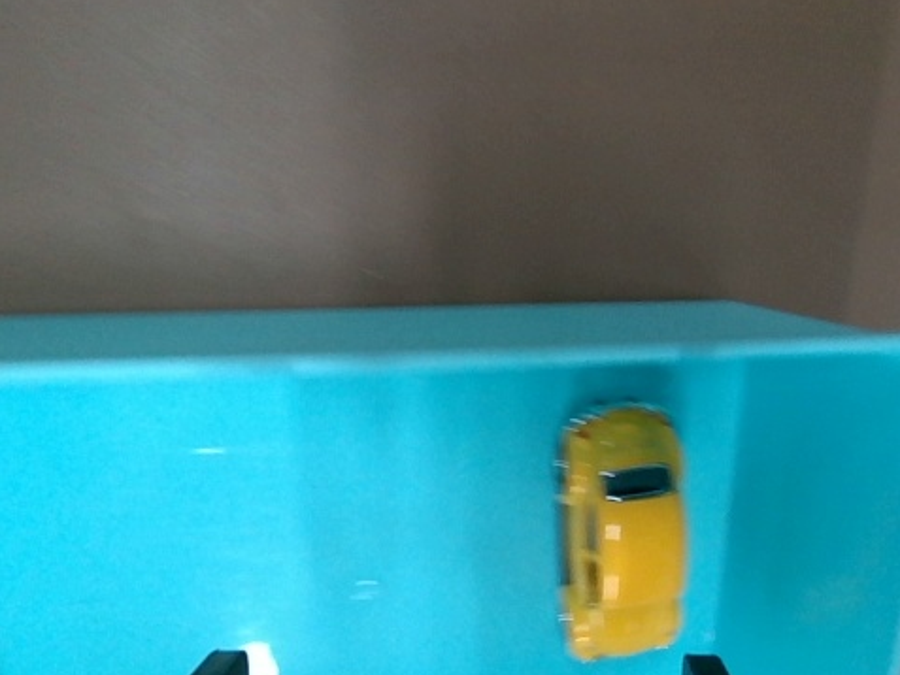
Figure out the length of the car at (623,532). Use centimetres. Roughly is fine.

10 cm.

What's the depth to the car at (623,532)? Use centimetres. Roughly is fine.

26 cm.

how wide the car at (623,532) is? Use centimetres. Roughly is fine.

5 cm.

